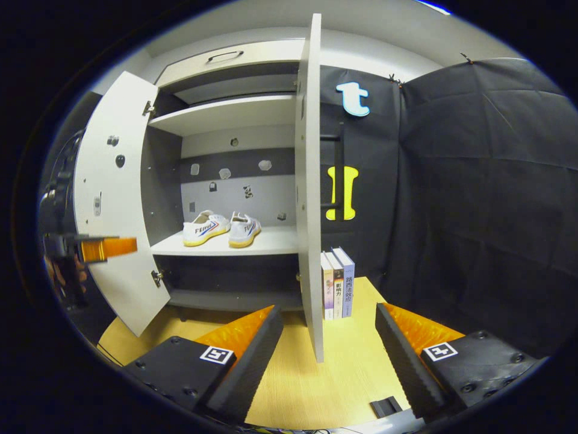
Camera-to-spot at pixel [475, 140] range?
406 mm

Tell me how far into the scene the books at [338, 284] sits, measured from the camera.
547 mm

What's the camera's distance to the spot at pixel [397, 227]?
936 mm

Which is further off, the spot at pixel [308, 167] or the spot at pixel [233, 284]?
The spot at pixel [233, 284]

